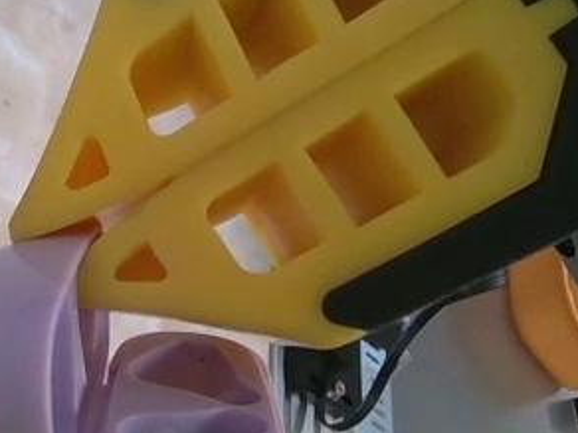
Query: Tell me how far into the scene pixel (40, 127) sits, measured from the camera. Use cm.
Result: 38.8 cm
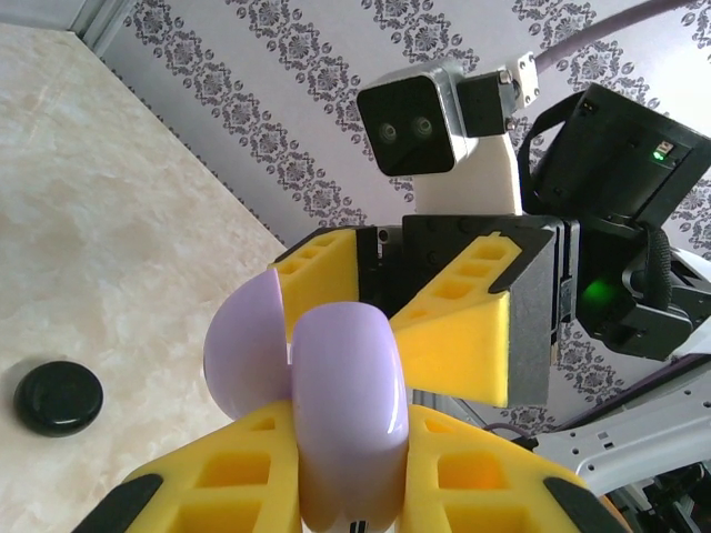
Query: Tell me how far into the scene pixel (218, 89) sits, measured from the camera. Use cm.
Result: 66.0 cm
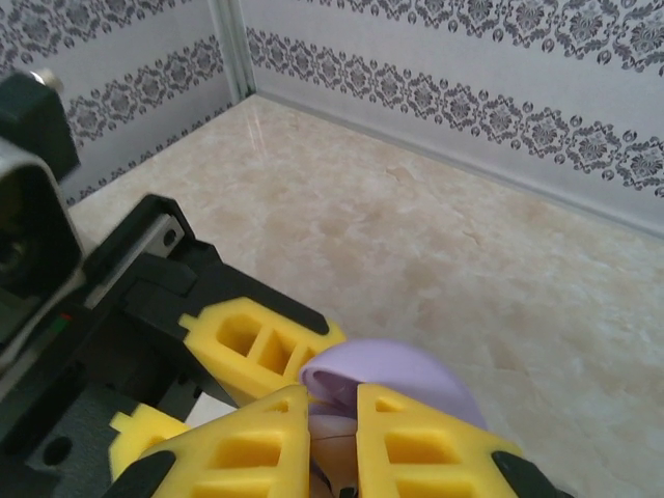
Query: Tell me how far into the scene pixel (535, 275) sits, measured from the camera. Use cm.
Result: 46.9 cm
